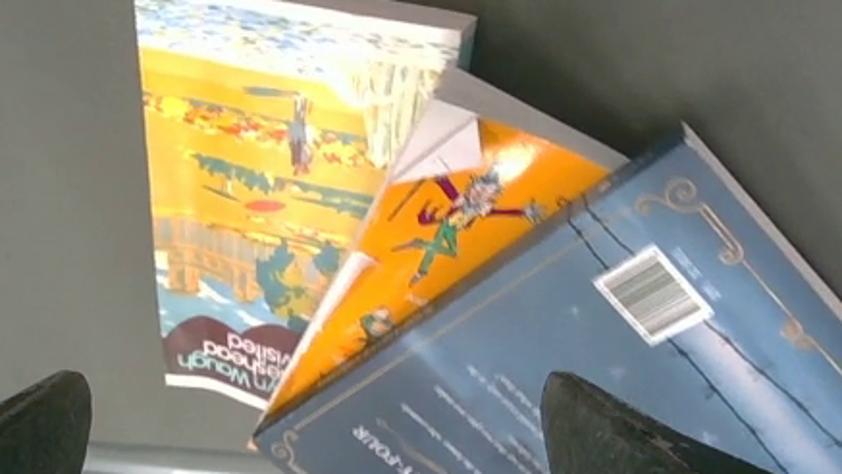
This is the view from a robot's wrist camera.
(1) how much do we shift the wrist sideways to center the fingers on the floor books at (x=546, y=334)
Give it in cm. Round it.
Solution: 8 right
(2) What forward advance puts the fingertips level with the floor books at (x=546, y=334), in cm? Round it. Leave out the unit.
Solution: 7
